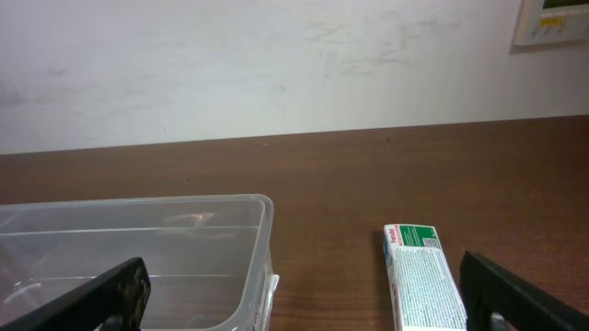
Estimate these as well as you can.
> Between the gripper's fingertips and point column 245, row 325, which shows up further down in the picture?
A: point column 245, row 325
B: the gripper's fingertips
A
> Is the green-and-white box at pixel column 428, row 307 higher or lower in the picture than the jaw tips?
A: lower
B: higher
A
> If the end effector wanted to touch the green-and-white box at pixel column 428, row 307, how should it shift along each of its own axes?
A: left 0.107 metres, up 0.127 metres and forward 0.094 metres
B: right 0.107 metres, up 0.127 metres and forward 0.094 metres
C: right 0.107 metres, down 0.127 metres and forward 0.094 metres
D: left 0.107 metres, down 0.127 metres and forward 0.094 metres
C
